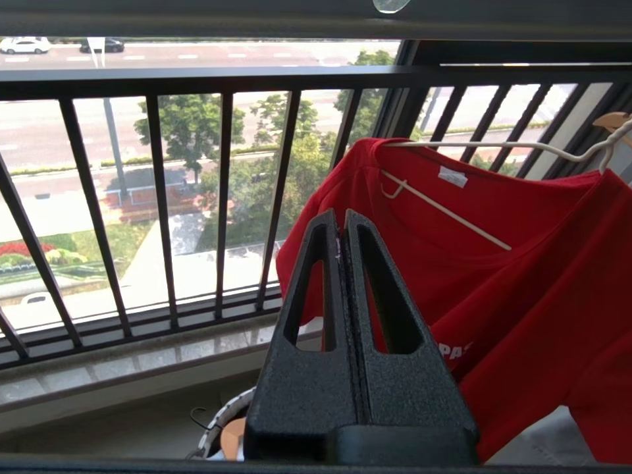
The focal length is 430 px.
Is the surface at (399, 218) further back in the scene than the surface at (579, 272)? Yes.
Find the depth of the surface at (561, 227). 354 millimetres.
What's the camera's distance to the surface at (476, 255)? 399 millimetres.
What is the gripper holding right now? Nothing; its jaws look empty.
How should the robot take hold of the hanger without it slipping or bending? Grip its thin white bar firmly but gently near the hook, and lift it slowly so nothing snags.
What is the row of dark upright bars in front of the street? It is a metal balcony railing.
